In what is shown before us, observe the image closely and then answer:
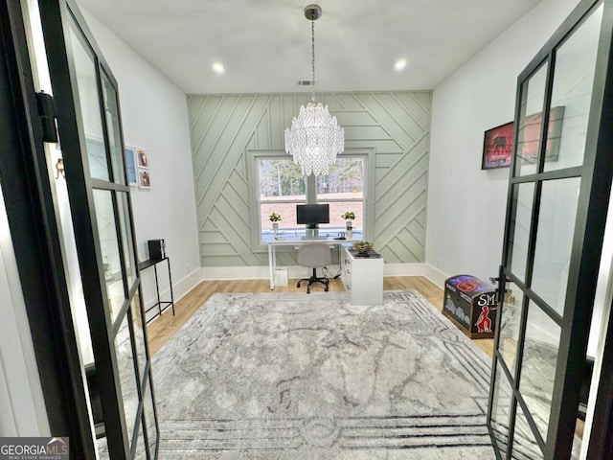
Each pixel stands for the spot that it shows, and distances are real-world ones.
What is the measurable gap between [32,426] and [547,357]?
5.71 feet

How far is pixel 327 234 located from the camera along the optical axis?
172 inches

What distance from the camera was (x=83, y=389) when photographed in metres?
0.70

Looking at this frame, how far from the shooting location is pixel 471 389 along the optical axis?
1834 millimetres

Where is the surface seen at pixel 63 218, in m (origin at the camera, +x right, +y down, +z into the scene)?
(-0.82, -0.04, 0.83)

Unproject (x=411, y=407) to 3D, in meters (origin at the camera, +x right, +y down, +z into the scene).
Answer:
(0.72, 1.22, 1.69)

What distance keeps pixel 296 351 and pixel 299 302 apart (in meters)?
1.09

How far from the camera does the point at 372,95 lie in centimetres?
401

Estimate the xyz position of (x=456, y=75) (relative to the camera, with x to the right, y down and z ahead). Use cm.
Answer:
(204, -210, 335)

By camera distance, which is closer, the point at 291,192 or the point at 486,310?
the point at 486,310

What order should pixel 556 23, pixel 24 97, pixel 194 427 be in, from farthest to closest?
pixel 556 23 → pixel 194 427 → pixel 24 97

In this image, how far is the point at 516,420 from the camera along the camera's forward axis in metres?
1.16

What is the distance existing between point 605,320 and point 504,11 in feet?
9.43

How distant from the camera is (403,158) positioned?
4.17 m

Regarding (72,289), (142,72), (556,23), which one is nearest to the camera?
(72,289)

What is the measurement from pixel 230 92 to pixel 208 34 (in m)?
1.39

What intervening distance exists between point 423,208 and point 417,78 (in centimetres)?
200

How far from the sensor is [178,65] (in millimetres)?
3057

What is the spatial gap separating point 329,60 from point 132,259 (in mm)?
3061

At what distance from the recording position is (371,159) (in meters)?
4.15

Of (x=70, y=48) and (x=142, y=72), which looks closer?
(x=70, y=48)

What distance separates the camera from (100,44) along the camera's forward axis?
224 cm

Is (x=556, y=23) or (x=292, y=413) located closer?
(x=292, y=413)
